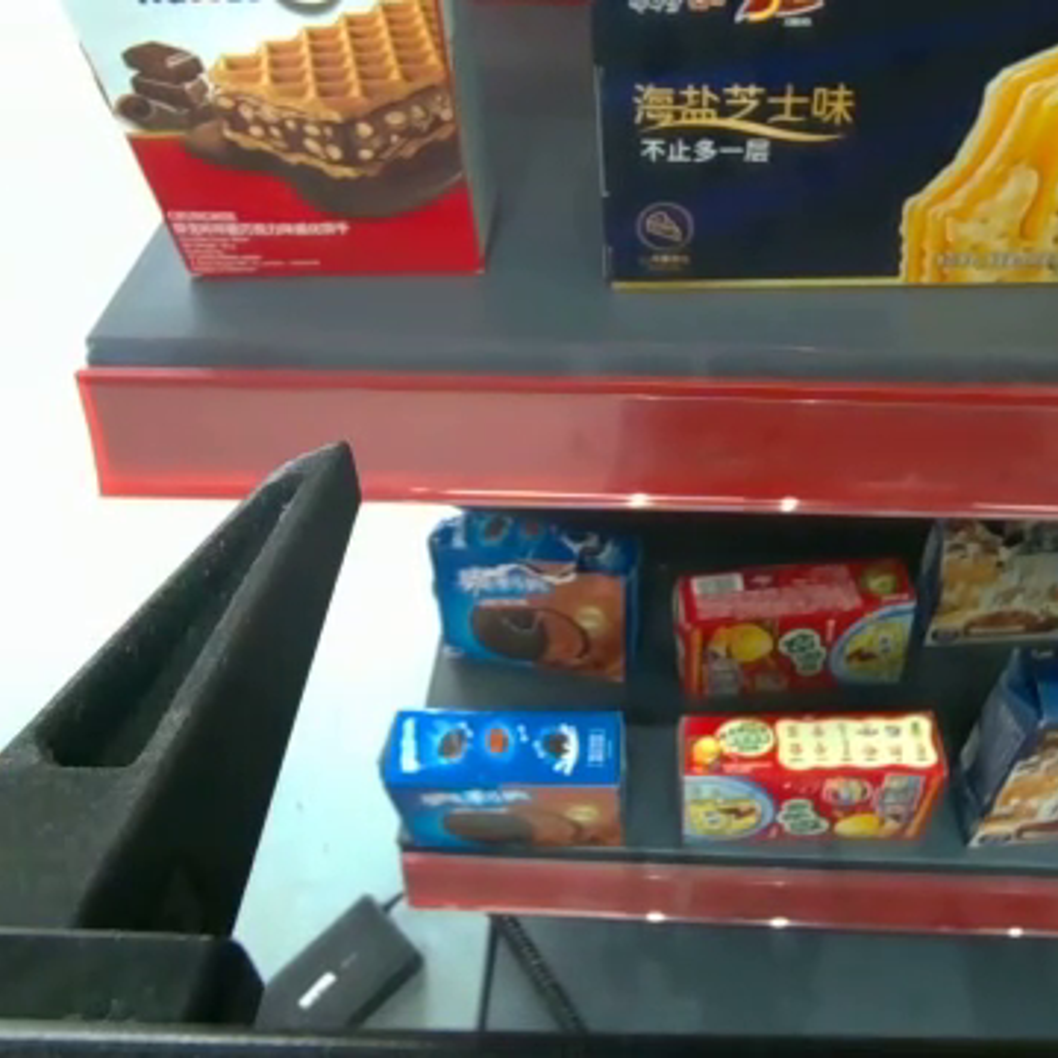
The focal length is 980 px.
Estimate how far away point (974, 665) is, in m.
0.660
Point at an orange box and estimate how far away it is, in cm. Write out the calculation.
Location: (789, 777)
Edge pixels: (683, 779), (945, 775)
Size in pixels = sqrt((945 - 683)**2 + (779 - 775)**2) = 262 px
Physical size ~ 14.6 cm
Distance = focal length * physical size / size in pixels = 980 * 14.6 / 262 = 54.6 cm
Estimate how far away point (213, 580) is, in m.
0.100
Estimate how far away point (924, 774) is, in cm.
54.8
